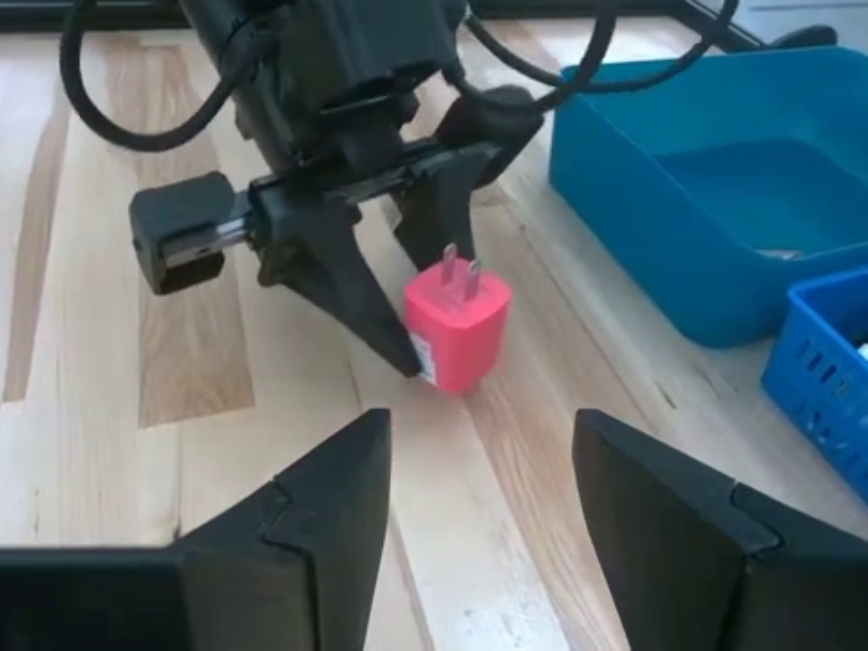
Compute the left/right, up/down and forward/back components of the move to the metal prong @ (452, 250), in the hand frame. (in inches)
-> 0 in left, 0 in up, 5 in forward
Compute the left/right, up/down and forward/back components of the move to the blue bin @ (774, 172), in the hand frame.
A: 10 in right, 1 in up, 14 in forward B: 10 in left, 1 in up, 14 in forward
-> A
